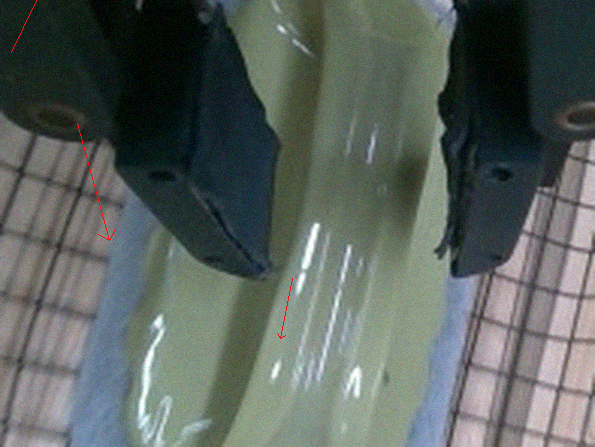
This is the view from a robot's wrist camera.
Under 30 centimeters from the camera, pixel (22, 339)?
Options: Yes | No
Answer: Yes
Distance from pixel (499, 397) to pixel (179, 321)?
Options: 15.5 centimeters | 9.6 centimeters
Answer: 9.6 centimeters
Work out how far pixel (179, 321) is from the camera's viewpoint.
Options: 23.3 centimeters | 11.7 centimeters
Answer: 11.7 centimeters
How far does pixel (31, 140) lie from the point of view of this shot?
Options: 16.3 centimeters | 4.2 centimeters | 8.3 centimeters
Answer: 16.3 centimeters
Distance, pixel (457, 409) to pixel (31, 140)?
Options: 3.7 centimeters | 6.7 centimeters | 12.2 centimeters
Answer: 12.2 centimeters
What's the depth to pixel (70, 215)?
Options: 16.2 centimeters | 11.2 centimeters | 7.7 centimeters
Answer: 16.2 centimeters
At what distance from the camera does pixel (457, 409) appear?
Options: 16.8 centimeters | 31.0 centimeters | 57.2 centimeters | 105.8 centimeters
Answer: 16.8 centimeters
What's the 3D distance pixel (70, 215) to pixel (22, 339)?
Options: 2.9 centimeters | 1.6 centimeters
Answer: 2.9 centimeters
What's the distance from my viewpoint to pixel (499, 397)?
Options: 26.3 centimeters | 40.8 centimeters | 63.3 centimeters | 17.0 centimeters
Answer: 17.0 centimeters
